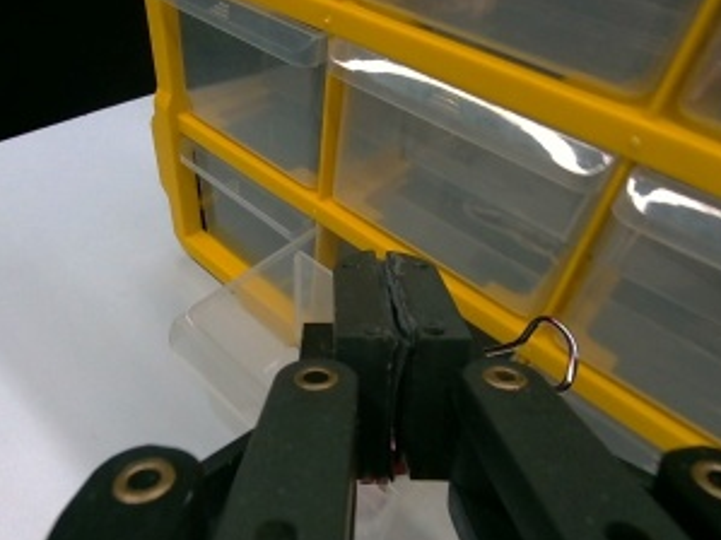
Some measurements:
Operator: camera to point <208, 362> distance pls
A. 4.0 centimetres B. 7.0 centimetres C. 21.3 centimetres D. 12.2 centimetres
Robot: C
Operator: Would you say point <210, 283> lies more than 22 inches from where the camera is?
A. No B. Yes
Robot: A
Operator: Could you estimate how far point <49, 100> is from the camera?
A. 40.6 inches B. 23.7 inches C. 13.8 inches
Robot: B
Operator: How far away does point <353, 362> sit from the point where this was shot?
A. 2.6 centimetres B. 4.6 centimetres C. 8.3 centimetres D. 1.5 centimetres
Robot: C
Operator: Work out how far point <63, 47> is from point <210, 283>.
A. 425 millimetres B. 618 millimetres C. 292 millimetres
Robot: A
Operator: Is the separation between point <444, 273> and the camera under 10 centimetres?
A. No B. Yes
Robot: A
